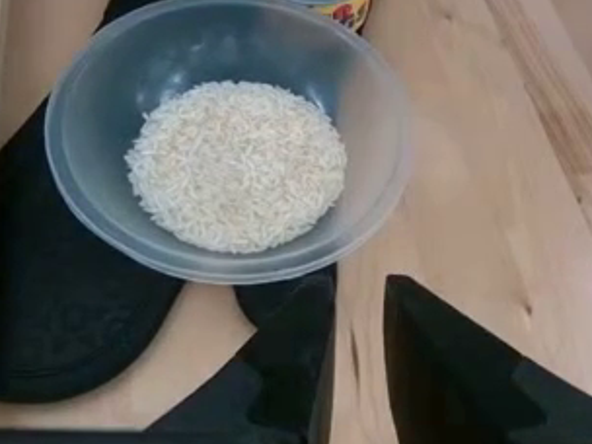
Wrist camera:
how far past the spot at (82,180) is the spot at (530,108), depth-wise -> 12.1 cm
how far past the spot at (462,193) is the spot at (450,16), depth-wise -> 6.8 cm
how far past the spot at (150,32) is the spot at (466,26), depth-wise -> 10.1 cm
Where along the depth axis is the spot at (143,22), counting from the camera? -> 29.6 cm
